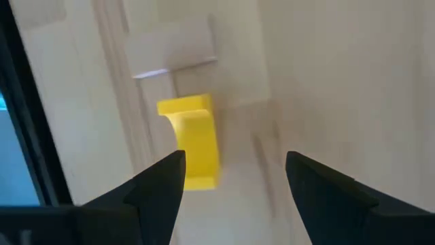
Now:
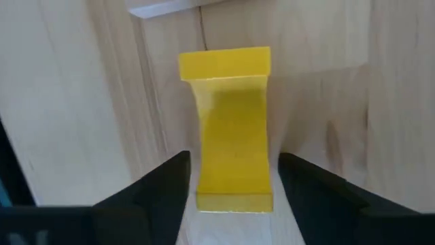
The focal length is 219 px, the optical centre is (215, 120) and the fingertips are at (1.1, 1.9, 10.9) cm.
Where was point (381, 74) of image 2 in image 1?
[280, 105]
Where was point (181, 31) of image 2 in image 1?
[162, 83]
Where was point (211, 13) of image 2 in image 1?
[179, 73]
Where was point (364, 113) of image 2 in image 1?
[274, 129]
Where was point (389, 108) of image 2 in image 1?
[289, 125]
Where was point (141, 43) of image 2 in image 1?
[140, 91]
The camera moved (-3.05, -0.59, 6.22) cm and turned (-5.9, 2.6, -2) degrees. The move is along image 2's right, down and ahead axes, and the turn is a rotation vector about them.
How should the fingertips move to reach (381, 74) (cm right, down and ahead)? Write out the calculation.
Match in image 1: (280, 105)
Lens distortion: small
With the camera's turn undone = (280, 105) rotated by (5.9, -2.6, 2) degrees = (271, 85)
Disparity in x = 271 - 381 = -110 px
Pixels from centre = 271 - 215 = 56 px
Depth = (focal length · move right - pixels from centre · move ahead) / disparity = (219 · (-3.05) - 56 · 6.22) / (-110) = (-667.95 - 348.32) / (-110) = -1016.27 / (-110) = 9.2 cm
Right of the camera = (x - centre x) · depth / focal length = (381 - 215) · 9.2 / 219 = 7.0 cm
Down from the camera = (y - centre y) · depth / focal length = (74 - 120) · 9.2 / 219 = -1.9 cm
Offset = (right, down, depth) - fingertips = (7.0, -1.9, 9.2) - (1.1, 1.9, 10.9) = (5.9, -3.8, -1.7) cm
Between the fingers? no
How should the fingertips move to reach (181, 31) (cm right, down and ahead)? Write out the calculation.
Match in image 1: (162, 83)
Lens distortion: small
With the camera's turn undone = (162, 83) rotated by (5.9, -2.6, 2) degrees = (152, 57)
Disparity in x = 152 - 181 = -29 px
Pixels from centre = 152 - 215 = -63 px
Depth = (focal length · move right - pixels from centre · move ahead) / disparity = (219 · (-3.05) - (-63) · 6.22) / (-29) = (-667.95 - (-391.86)) / (-29) = -276.09 / (-29) = 9.5 cm
Right of the camera = (x - centre x) · depth / focal length = (181 - 215) · 9.5 / 219 = -1.5 cm
Down from the camera = (y - centre y) · depth / focal length = (31 - 120) · 9.5 / 219 = -3.9 cm
Offset = (right, down, depth) - fingertips = (-1.5, -3.9, 9.5) - (1.1, 1.9, 10.9) = (-2.6, -5.8, -1.4) cm
Between the fingers? no
